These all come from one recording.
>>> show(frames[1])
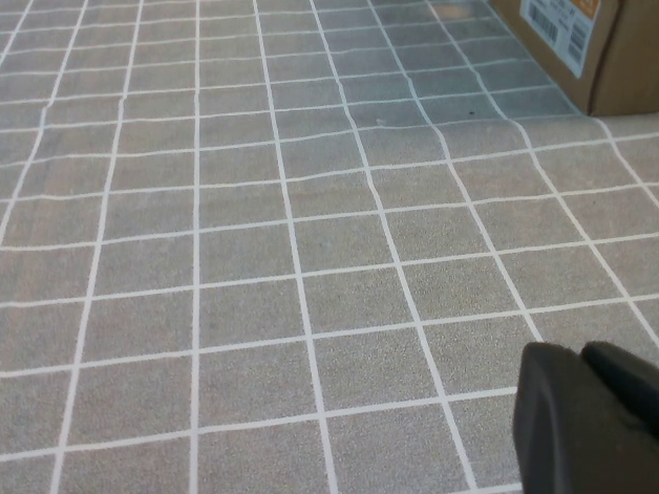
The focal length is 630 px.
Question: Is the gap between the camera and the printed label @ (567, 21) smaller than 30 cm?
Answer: No

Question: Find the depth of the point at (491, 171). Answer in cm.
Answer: Approximately 36.2 cm.

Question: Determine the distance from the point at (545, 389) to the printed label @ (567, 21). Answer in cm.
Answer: About 38.2 cm apart.

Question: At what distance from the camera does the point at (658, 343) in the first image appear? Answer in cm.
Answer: Close to 26.9 cm.

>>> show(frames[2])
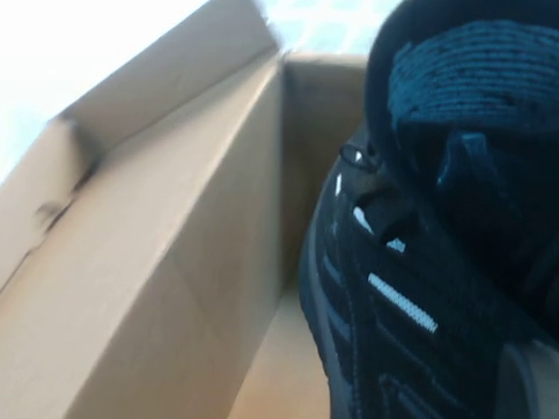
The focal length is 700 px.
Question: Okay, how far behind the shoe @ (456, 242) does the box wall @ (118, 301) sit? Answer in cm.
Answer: It's 16.8 cm deeper.

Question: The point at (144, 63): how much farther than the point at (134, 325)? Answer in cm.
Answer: The gap is 14.4 cm.

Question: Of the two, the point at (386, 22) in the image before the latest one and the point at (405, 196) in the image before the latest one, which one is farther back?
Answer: the point at (386, 22) in the image before the latest one

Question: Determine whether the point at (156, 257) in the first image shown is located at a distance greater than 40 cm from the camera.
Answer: No

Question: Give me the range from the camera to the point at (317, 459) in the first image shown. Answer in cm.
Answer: It's about 23.1 cm away.

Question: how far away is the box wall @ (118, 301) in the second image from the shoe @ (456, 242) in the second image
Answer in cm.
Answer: Roughly 19.8 cm.

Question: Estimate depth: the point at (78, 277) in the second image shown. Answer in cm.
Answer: The camera is 36.0 cm from the point at (78, 277) in the second image shown.

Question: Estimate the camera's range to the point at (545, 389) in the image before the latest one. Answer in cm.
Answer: Maybe 9.1 cm.

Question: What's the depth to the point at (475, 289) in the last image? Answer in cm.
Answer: I'd say 12.1 cm.

